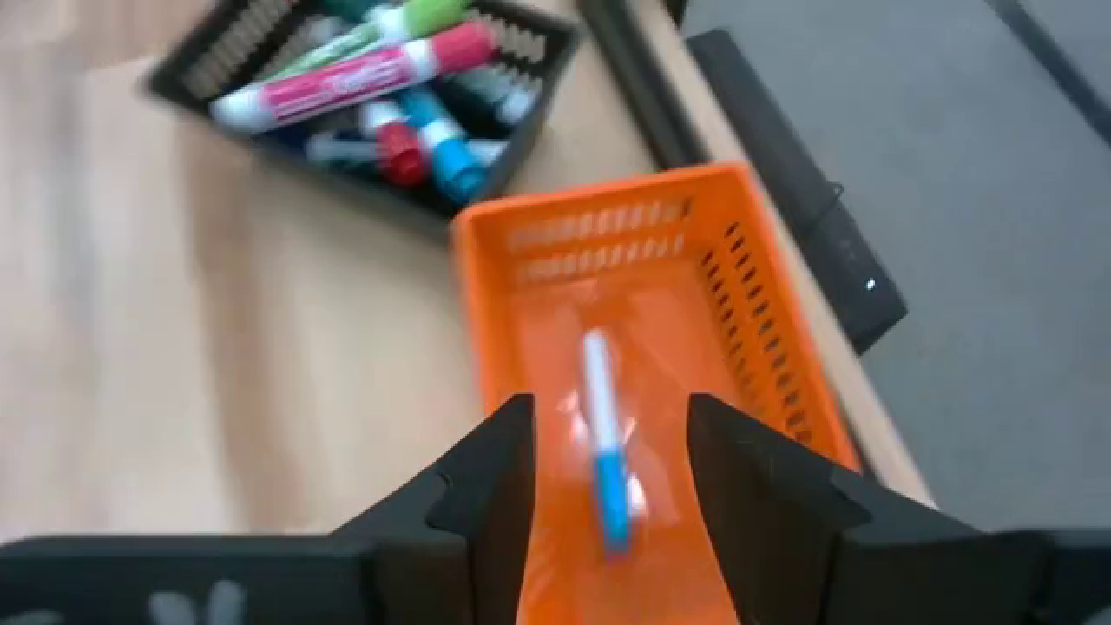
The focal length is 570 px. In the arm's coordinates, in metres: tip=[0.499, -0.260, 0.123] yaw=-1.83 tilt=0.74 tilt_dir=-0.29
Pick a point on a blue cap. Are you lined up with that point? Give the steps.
Blue cap: at (613, 500)
Spot straight below the gripper: (576, 479)
Offset right in the image ≈ 0.014 m
Offset up in the image ≈ -0.009 m
Image right, in the arm's axes = (cos(yaw), sin(yaw)) = (cos(-1.83), sin(-1.83)) = (-0.256, -0.967)
Image up, in the arm's axes = (-sin(yaw), cos(yaw)) = (0.967, -0.256)
Move = offset right × image right + offset up × image up = 0.014 × (-0.256, -0.967) + (-0.009) × (0.967, -0.256) = (-0.012, -0.011) m
Goal = tip + move = (0.499, -0.260) + (-0.012, -0.011) = (0.487, -0.271) m
Length of the move = √((-0.012)² + (-0.011)²) = 0.016 m
Lined up (within 0.02 m)? 0.016 < 0.02, so yes
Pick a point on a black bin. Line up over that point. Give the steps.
Black bin: at (375, 96)
Spot straight below the gripper: (576, 479)
Offset right in the image ≈ -0.088 m
Offset up in the image ≈ 0.158 m
Image right, in the arm's axes = (cos(yaw), sin(yaw)) = (cos(-1.83), sin(-1.83)) = (-0.256, -0.967)
Image up, in the arm's axes = (-sin(yaw), cos(yaw)) = (0.967, -0.256)
Move = offset right × image right + offset up × image up = -0.088 × (-0.256, -0.967) + 0.158 × (0.967, -0.256) = (0.175, 0.045) m
Goal = tip + move = (0.499, -0.260) + (0.175, 0.045) = (0.674, -0.215) m
Length of the move = √(0.175² + 0.045²) = 0.181 m
Already lined up (within 0.02 m)? 0.181 ≥ 0.02, so no
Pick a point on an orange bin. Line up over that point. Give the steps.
Orange bin: at (618, 348)
Spot straight below the gripper: (576, 479)
Offset right in the image ≈ 0.020 m
Offset up in the image ≈ 0.055 m
Image right, in the arm's axes = (cos(yaw), sin(yaw)) = (cos(-1.83), sin(-1.83)) = (-0.256, -0.967)
Image up, in the arm's axes = (-sin(yaw), cos(yaw)) = (0.967, -0.256)
Move = offset right × image right + offset up × image up = 0.020 × (-0.256, -0.967) + 0.055 × (0.967, -0.256) = (0.048, -0.033) m
Goal = tip + move = (0.499, -0.260) + (0.048, -0.033) = (0.547, -0.293) m
Length of the move = √(0.048² + (-0.033)²) = 0.058 m
Already lined up (within 0.02 m)? 0.058 ≥ 0.02, so no
